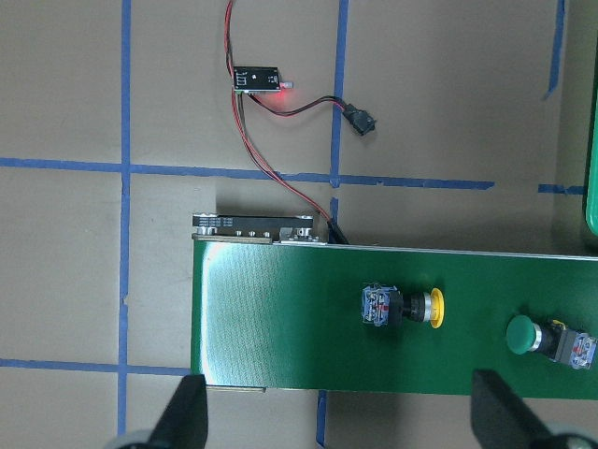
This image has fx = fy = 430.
How far is the surface at (451,281) beyond the surface at (166,408) as seen from the camera? -> 31.8 cm
Tell me the distance from the viewpoint to the surface at (135,186). -> 50.2 cm
What's the z-distance of the surface at (355,70) from the camera? -> 49.2 cm
Checking: how far is the surface at (276,282) from my camera right now? -> 43.8 cm
Does the surface at (162,151) lie beyond 100 cm of the camera? (Y/N) -> N
Is it more than 20 cm from the camera to the surface at (92,52)? (Y/N) -> Y
What is the true 3D distance from the surface at (166,408) to the surface at (92,52)? -> 48.2 cm
